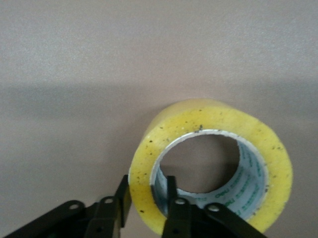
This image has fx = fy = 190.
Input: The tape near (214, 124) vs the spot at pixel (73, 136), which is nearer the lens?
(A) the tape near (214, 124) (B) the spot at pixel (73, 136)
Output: (A) the tape near (214, 124)
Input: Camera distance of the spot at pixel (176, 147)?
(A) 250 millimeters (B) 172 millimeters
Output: (B) 172 millimeters
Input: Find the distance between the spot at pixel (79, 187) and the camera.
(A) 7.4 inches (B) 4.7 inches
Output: (A) 7.4 inches
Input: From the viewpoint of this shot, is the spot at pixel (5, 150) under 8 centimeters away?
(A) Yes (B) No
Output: (B) No
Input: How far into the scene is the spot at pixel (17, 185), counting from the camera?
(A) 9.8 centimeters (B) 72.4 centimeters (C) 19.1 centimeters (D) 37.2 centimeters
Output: (C) 19.1 centimeters
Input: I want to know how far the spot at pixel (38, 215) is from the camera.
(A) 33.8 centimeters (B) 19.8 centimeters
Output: (B) 19.8 centimeters
